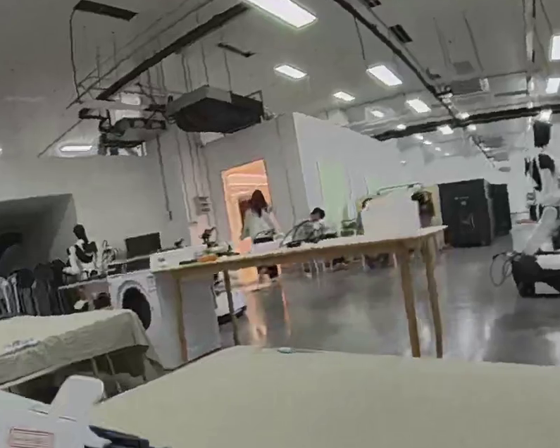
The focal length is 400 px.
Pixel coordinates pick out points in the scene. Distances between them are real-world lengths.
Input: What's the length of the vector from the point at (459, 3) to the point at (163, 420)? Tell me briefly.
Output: It comes to 8.78 m.
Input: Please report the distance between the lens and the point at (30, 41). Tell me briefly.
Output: Estimated at 5.97 m.
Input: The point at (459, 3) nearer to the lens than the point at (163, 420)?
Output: No.
